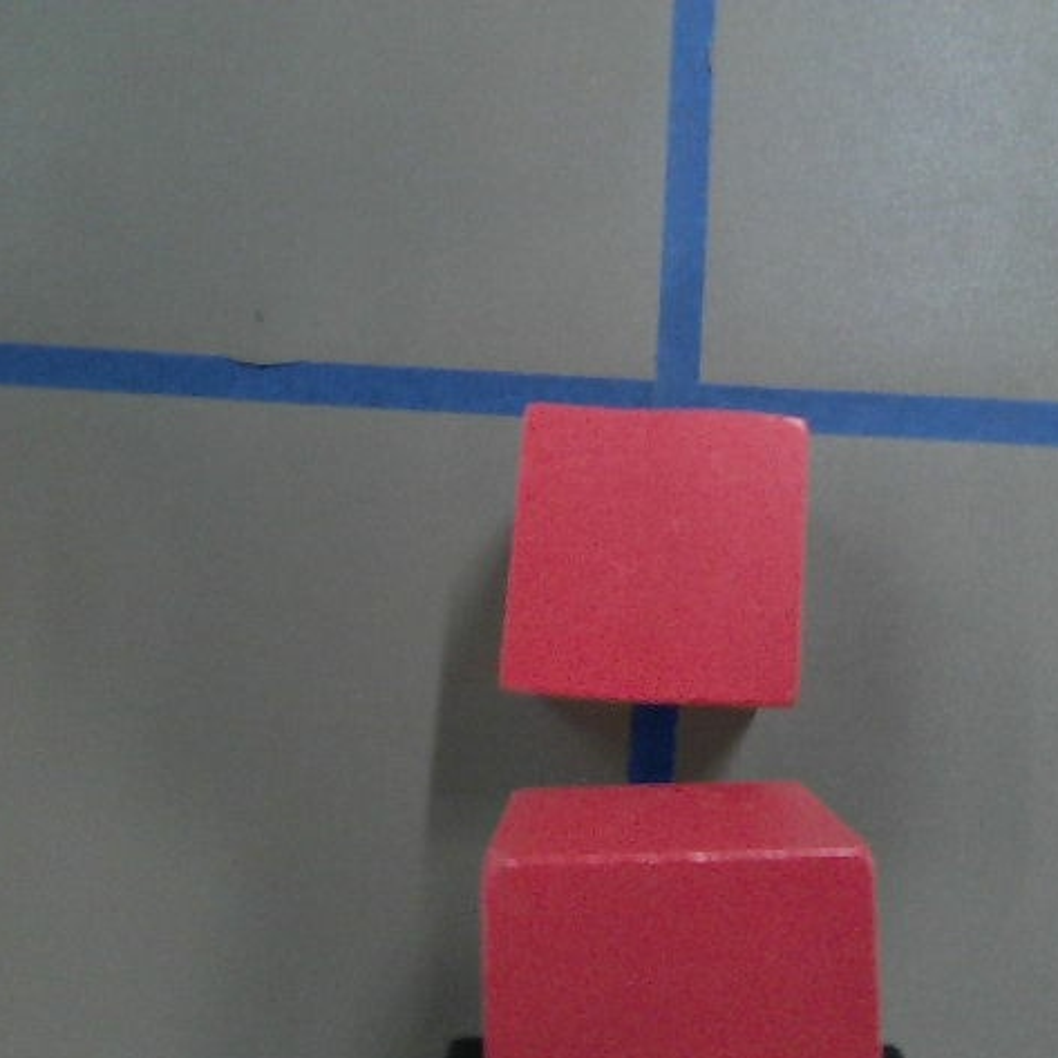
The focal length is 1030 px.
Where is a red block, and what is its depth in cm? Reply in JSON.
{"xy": [678, 929], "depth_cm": 13.0}
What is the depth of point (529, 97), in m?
0.246
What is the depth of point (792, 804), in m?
0.156
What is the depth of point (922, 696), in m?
0.219
